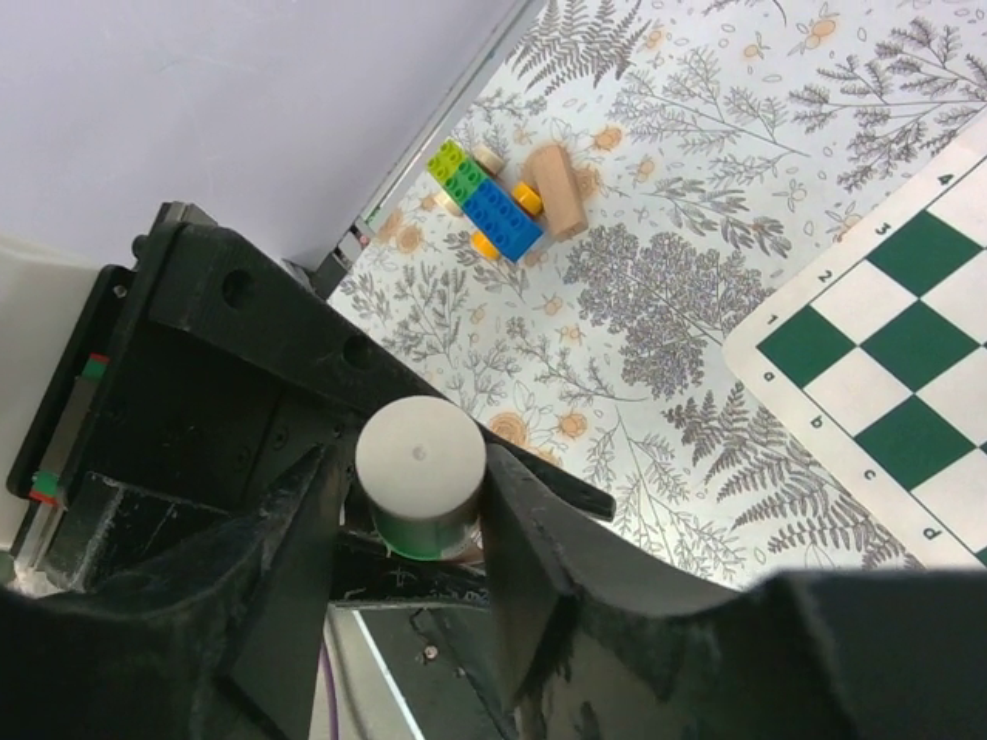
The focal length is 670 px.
In the photo, the chessboard near 896,351 is found to the right of the gripper.
The approach-axis offset between the TCP and the chessboard near 896,351 is 16 cm.
Seen from the camera, the white cap near 419,441 lies at a depth of 12 cm.
